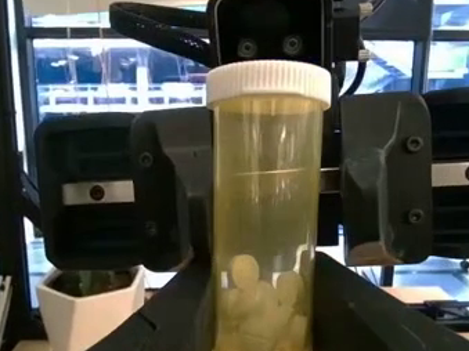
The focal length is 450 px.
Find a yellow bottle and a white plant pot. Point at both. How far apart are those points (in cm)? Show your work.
Yellow bottle: pixel (267, 93), depth ~ 9.1 cm
White plant pot: pixel (82, 318), depth ~ 55.3 cm
Difference across the image ~ 24.9 cm
Depth difference = 55.3 - 9.1 = 46.2 cm
Distance = sqrt(difference across the image**2 + depth difference**2) = sqrt(24.9**2 + 46.2**2) = 52.5 cm
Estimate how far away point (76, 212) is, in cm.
18.7
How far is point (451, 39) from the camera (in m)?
3.458
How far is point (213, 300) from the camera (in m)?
0.092
